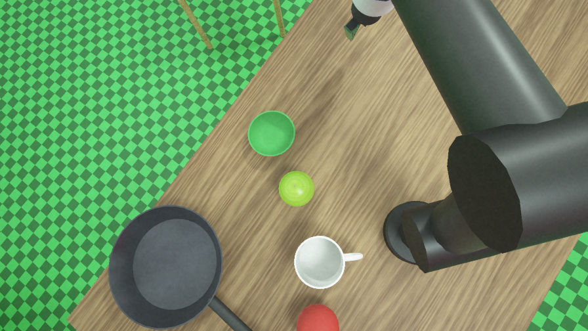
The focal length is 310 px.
- From the camera's point of view, is the pan at x=168, y=269 more than 130 cm away?
- Nope.
- Camera-to-mug at x=321, y=262 range, in cm? Reply in plain English.
- Its depth is about 64.1 cm.
- the depth at the point at x=71, y=52, in cm? Reply in plain English.
- Somewhere near 169.3 cm.
- Tell me if the bowl at x=271, y=133 is beyond 100 cm from the camera.
- Nope.
- Is the point at x=258, y=271 in front of the point at x=483, y=141, as seen from the camera?
- Nope.
- Measure the straight-line distance from the bowl at x=271, y=133 to the mug at x=321, y=262. [cm] Reply in plain English.
- ~29.8 cm
- Does the point at x=497, y=330 appear deeper in the image than the point at x=96, y=261?
- Nope.
- Need the farther of the point at x=502, y=161 and the point at x=195, y=306 from the camera. Reply in plain English.
- The point at x=195, y=306 is the farther one.
